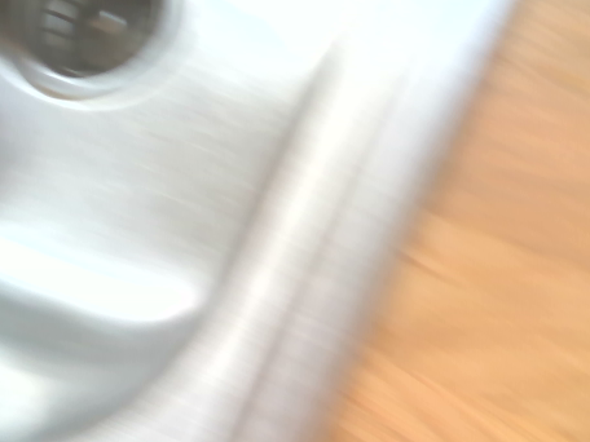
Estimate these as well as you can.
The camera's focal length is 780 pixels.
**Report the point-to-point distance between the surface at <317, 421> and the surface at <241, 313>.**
About 4.1 centimeters.

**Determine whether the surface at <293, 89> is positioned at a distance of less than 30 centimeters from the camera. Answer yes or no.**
No.

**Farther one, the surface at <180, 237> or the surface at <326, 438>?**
The surface at <180, 237>.

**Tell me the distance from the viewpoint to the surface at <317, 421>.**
About 24.3 centimeters.

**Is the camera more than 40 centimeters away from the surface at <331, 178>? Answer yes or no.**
No.

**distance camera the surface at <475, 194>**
About 24.0 centimeters.

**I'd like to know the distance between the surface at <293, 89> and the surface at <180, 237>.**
About 11.2 centimeters.

